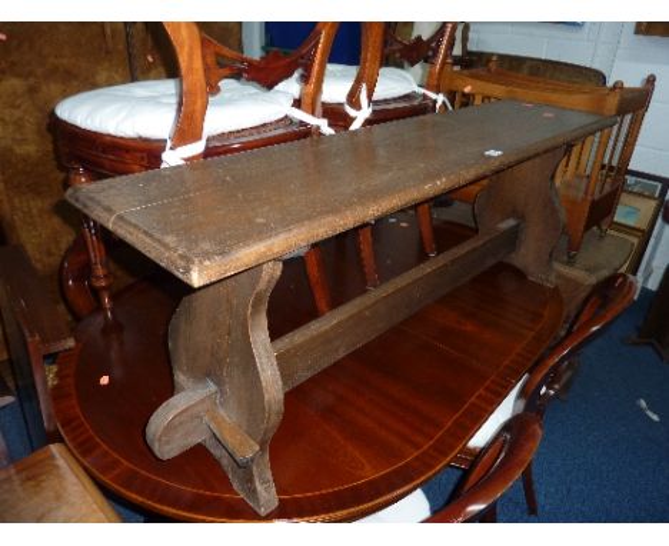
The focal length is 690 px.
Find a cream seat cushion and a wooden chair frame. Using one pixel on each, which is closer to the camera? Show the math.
Cream seat cushion: at (162, 107), depth ≈ 124.5 cm
Wooden chair frame: at (398, 106), depth ≈ 172.9 cm
Compare the depths: 124.5 < 172.9
Closer to the camera: cream seat cushion
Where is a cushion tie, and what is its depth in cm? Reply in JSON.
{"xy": [360, 112], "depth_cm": 148.6}
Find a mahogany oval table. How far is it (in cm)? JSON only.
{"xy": [328, 412], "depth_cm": 125.0}
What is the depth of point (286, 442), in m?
1.186
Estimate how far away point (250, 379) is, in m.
1.047
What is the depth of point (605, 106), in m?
1.893
